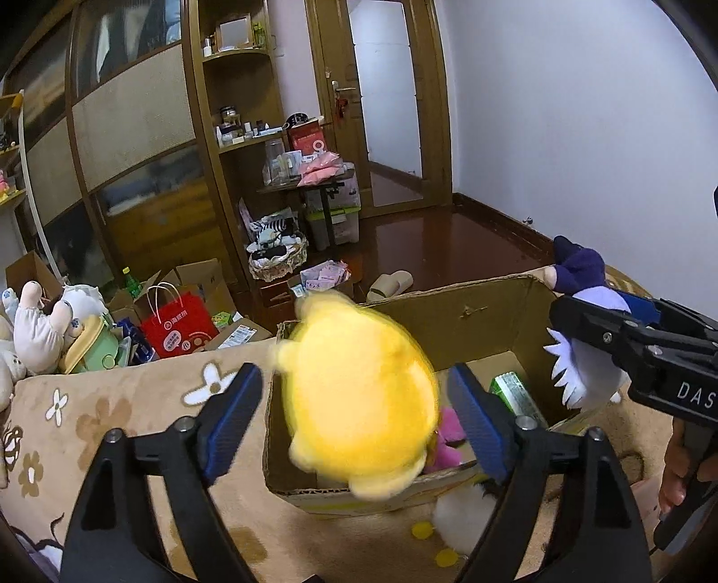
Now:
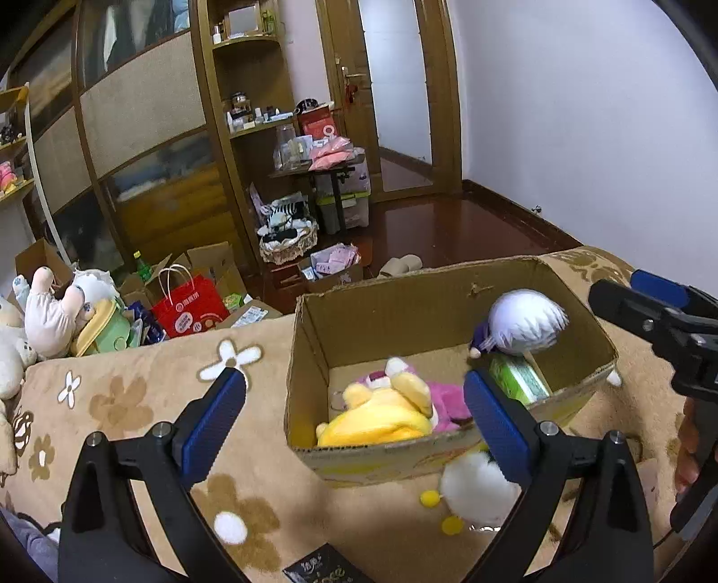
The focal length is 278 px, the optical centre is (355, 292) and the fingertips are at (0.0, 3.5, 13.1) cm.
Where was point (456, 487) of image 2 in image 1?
[449, 519]
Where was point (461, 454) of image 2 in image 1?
[454, 487]
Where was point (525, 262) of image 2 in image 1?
[520, 280]
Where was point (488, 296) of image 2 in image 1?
[481, 317]
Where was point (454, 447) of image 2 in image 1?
[447, 483]
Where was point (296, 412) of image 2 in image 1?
[275, 449]
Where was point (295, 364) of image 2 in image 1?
[274, 397]
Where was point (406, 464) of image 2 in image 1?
[396, 498]
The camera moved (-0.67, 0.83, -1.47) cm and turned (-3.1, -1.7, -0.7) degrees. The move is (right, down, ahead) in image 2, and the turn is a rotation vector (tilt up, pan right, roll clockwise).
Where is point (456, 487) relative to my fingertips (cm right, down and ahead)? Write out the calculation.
Same point in image 1: (449, 519)
Lens distortion: too large to triangulate
Estimated depth ≈ 15.1 cm
Right of the camera ≈ 7.2 cm
Down from the camera ≈ 13.8 cm
Offset = (right, down, depth) − fingertips = (7.2, 13.8, 15.1) − (0.0, 3.5, 13.1) = (7.2, 10.3, 2.0) cm
Between the fingers? no
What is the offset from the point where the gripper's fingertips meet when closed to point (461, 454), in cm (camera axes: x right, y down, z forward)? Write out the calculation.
Same point in image 1: (454, 487)
Lens distortion: too large to triangulate
Estimated depth ≈ 16.7 cm
Right of the camera ≈ 7.8 cm
Down from the camera ≈ 11.8 cm
Offset = (right, down, depth) − fingertips = (7.8, 11.8, 16.7) − (0.0, 3.5, 13.1) = (7.8, 8.3, 3.6) cm
Between the fingers? no
